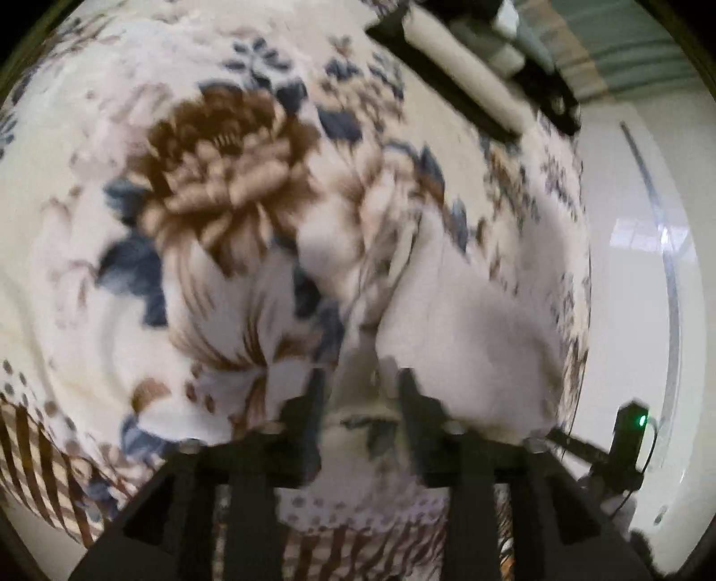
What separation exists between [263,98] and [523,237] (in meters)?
0.378

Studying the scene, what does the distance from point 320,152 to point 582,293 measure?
66.3cm

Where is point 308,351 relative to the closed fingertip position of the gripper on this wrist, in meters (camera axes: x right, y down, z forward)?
(-0.033, 0.000, 0.053)

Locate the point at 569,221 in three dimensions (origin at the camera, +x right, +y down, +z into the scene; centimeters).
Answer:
(49.1, -18.5, 47.6)

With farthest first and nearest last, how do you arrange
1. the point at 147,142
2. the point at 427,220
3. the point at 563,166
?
1. the point at 563,166
2. the point at 427,220
3. the point at 147,142

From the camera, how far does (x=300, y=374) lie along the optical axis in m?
0.179

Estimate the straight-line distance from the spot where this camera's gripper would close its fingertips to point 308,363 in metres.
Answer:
0.063

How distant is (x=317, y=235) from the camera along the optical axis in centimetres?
18.8

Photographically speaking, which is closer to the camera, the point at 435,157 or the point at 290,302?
the point at 290,302

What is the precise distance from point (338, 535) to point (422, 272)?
0.255m

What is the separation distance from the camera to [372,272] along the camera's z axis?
0.209 m

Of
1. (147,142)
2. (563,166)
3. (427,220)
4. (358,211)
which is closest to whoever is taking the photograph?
(147,142)

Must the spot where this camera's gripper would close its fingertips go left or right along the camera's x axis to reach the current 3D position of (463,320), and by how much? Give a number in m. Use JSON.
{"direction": "right", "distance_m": 0.104}

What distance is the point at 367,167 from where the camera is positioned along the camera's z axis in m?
0.213

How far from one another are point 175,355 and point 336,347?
0.111 metres

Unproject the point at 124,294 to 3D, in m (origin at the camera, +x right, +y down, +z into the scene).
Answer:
(-0.138, -0.004, 0.119)

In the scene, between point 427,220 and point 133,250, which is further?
point 427,220

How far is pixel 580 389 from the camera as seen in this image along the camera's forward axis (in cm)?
48.5

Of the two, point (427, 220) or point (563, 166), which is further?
point (563, 166)

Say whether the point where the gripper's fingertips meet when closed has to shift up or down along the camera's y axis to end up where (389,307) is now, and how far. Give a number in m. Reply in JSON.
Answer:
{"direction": "up", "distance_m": 0.030}

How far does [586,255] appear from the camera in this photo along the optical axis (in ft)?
1.765

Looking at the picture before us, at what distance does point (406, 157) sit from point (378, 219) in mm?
82

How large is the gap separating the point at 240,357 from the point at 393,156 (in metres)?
0.214

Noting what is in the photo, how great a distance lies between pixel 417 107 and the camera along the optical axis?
0.255 meters

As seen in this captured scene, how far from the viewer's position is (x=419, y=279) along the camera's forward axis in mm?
227

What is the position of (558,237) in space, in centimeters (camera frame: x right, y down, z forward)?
(39.9, -12.8, 42.8)

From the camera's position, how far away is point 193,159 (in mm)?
139
